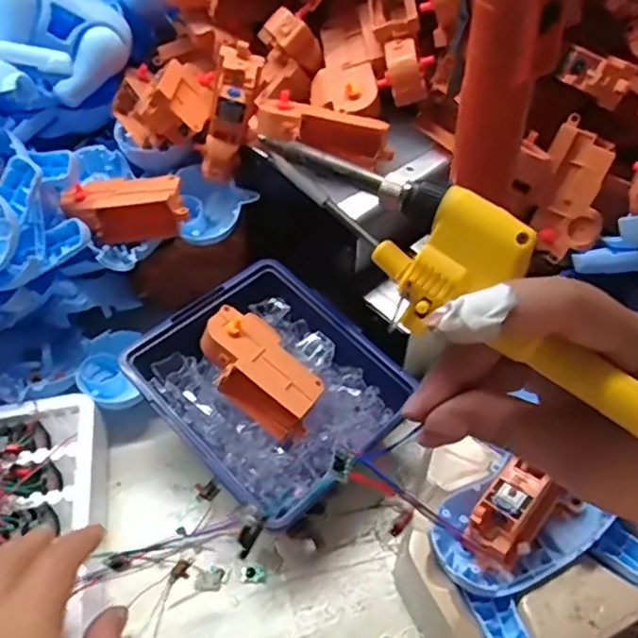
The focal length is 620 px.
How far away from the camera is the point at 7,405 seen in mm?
442

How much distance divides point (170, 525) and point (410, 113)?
343mm

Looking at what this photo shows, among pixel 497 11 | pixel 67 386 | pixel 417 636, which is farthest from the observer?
pixel 67 386

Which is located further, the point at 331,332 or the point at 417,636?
the point at 331,332

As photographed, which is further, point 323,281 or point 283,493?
point 323,281

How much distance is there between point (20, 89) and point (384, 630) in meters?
0.424

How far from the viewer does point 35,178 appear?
0.414 metres

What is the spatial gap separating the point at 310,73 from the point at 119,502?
35.0 centimetres

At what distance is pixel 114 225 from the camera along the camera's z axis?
1.502 ft

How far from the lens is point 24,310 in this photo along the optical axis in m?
0.450

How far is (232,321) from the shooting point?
1.422ft

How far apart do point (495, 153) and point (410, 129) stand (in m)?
0.159

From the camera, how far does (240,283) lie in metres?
0.476

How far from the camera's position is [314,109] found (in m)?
0.462

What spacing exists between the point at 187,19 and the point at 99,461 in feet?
1.159

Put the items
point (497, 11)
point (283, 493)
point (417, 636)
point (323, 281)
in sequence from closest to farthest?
point (497, 11)
point (417, 636)
point (283, 493)
point (323, 281)

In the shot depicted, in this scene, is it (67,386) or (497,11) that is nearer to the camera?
(497,11)

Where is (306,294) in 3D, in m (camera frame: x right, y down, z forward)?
(-0.010, -0.018, 0.466)

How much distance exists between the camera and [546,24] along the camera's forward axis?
0.260m

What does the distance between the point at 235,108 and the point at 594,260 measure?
28.1 cm

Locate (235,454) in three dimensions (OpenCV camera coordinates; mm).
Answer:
(-56, 91, 419)

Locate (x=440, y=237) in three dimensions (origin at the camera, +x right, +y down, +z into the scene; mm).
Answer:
(43, -29, 218)

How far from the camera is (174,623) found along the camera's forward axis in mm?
383
